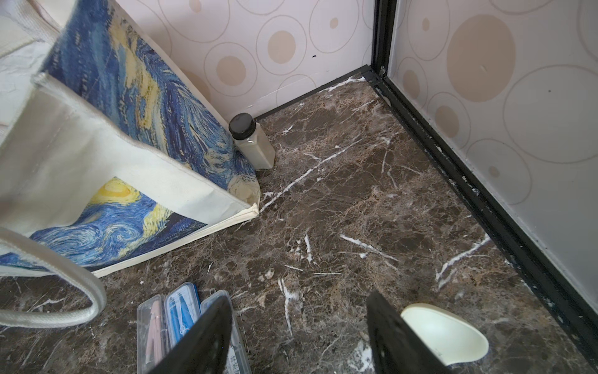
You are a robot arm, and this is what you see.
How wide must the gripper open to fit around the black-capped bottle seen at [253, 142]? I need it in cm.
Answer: 5.2 cm.
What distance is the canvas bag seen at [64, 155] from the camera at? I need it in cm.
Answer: 15.1 cm.
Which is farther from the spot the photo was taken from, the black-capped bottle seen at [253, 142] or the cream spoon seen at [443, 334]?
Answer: The black-capped bottle.
